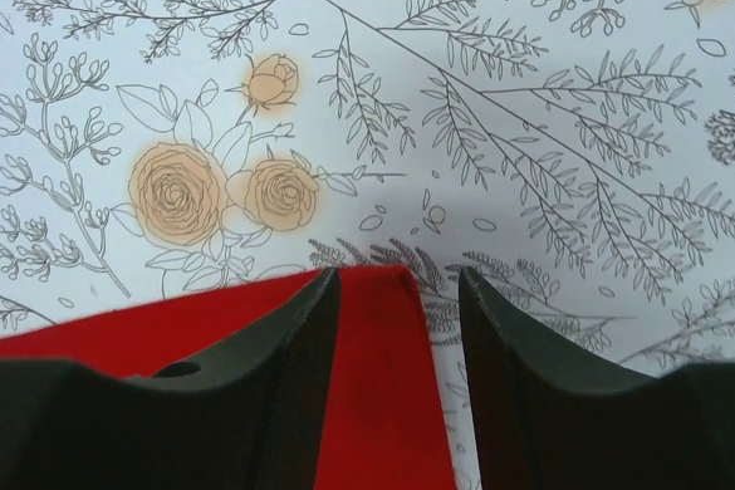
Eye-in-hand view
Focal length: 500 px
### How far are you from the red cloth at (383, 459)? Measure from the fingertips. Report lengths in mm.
83 mm.

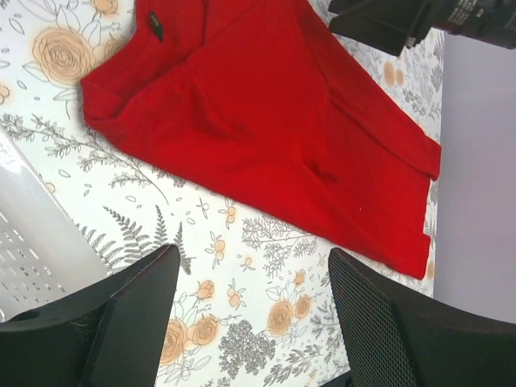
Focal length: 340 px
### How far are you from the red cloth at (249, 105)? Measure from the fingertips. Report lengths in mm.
233 mm.

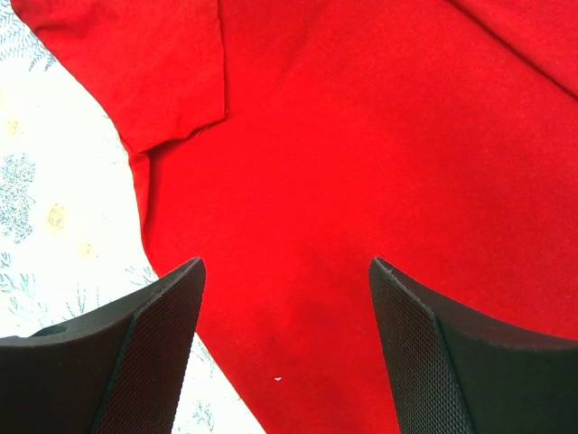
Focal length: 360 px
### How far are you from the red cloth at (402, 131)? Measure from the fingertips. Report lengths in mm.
141 mm.

